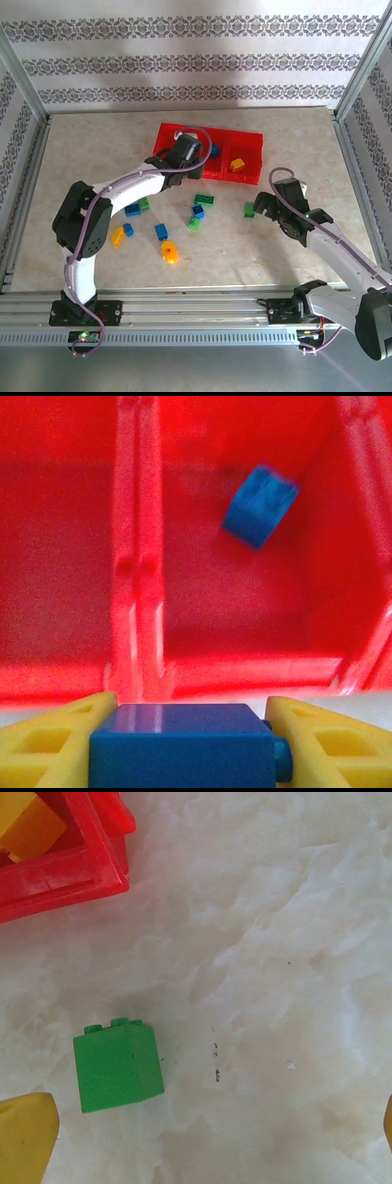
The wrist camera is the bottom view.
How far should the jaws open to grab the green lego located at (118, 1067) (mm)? 43 millimetres or so.
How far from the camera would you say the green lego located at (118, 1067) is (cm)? Roughly 16.2 centimetres from the viewpoint.
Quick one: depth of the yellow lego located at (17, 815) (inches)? The camera is 8.0 inches from the yellow lego located at (17, 815).
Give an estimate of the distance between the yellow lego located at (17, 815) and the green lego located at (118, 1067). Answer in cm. I'd say 16.6 centimetres.
